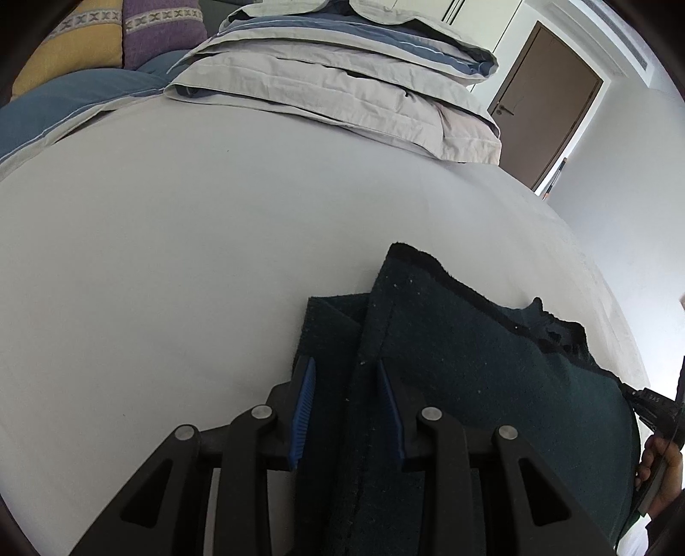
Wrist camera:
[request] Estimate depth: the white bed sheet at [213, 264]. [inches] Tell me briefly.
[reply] Approximately 5.5 in.
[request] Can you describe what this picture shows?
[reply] A dark green piece of clothing or fabric lies on a white-covered bed in front of a black gripper, with folded bedding, colorful cushions and a brown door in the background.
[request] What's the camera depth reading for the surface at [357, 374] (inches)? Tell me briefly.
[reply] About 4.4 in.
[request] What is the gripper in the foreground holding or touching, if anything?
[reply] Its open jaws are at the dark green fabric, but they don't appear to be gripping it.
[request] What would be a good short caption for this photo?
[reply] Gripper over dark green fabric on a bed
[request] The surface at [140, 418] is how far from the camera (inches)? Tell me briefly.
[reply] Roughly 3.0 in from the viewpoint.
